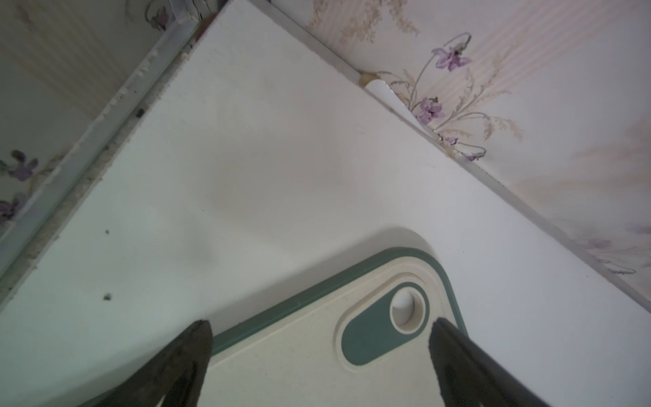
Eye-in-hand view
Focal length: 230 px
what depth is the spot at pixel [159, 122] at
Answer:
12.5 cm
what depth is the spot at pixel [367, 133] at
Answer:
16.7 cm
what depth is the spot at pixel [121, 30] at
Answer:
15.1 cm
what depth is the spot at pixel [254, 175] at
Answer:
13.6 cm
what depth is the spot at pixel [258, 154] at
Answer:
13.9 cm
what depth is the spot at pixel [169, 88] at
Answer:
12.9 cm
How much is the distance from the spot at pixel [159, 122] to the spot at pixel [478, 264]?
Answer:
23.8 cm
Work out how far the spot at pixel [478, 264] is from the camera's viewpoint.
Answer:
18.2 cm
